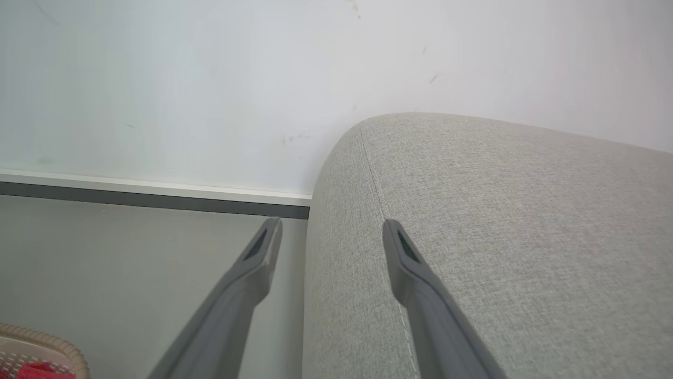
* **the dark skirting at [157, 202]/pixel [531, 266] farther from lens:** the dark skirting at [157, 202]
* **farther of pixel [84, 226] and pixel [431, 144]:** pixel [84, 226]
